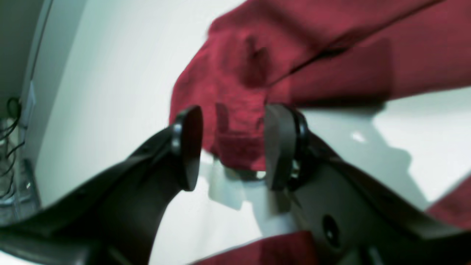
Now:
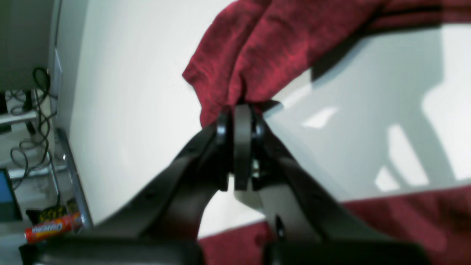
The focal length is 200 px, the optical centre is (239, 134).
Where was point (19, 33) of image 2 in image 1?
out of view
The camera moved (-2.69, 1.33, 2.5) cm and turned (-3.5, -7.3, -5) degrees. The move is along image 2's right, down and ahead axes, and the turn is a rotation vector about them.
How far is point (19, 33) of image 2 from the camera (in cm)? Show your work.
Same point in image 1: out of view, so can't triangulate
Depth: about 47.0 cm
